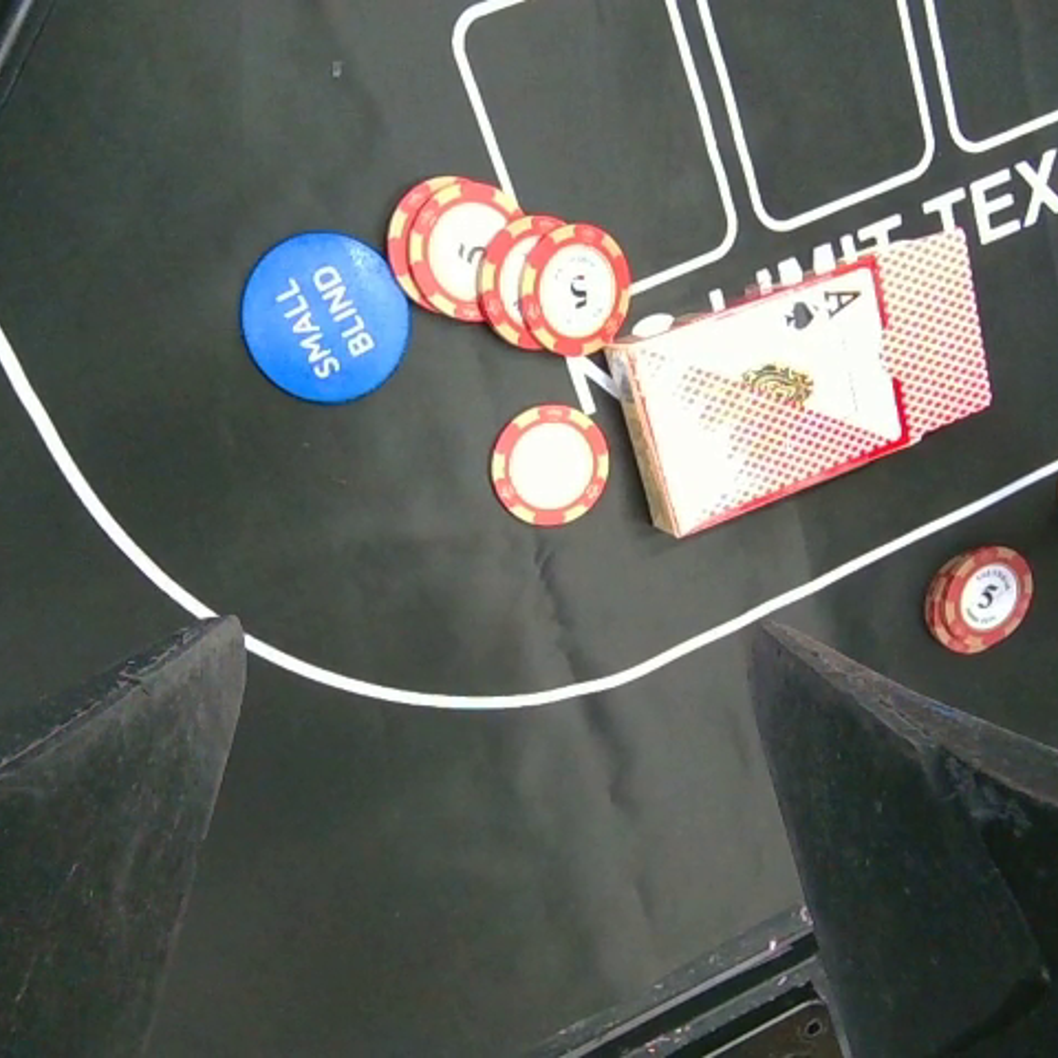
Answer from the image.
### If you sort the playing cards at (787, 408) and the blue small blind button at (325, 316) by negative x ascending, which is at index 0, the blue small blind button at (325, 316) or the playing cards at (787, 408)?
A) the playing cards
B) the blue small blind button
A

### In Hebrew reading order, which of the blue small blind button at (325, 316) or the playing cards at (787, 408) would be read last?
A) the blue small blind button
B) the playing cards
A

